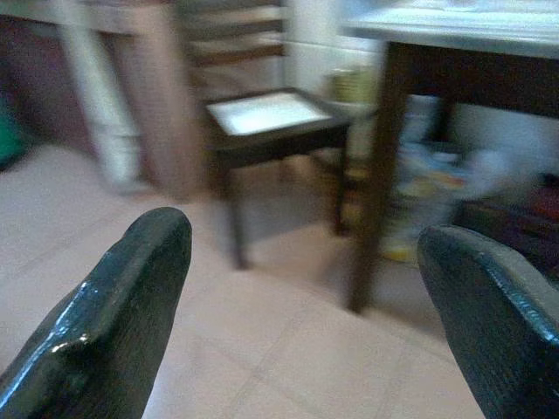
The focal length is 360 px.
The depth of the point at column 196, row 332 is 889 mm.
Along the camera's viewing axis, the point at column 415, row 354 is 851 mm out.
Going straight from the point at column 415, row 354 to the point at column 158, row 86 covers 1004 mm.
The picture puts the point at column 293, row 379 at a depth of 812 mm.
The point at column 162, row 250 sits 78 mm from the camera.
